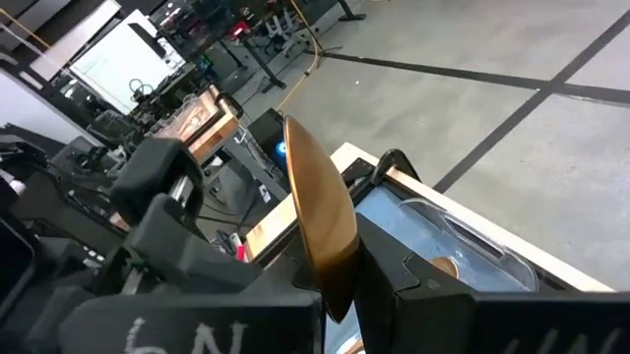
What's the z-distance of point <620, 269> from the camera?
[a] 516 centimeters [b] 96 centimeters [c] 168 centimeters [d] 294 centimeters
[b]
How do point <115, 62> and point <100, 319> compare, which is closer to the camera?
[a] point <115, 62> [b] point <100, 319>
[b]
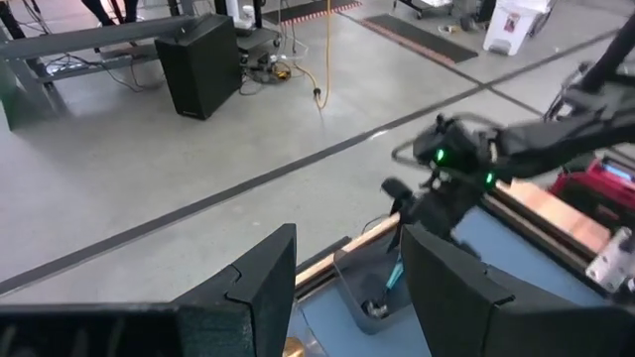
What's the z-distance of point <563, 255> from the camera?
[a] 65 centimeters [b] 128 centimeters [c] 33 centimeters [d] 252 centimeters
[a]
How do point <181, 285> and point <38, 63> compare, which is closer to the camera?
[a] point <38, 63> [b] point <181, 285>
[b]
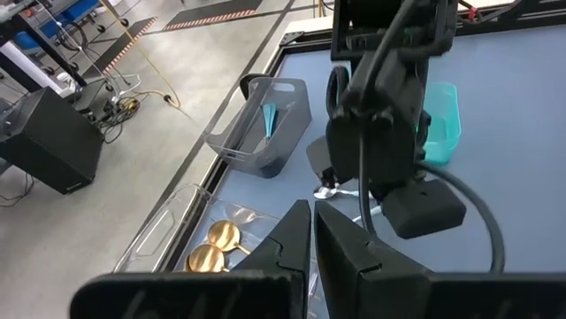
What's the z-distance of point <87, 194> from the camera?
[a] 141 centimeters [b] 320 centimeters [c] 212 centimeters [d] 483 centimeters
[c]
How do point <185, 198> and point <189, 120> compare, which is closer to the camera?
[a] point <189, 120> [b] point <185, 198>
[b]
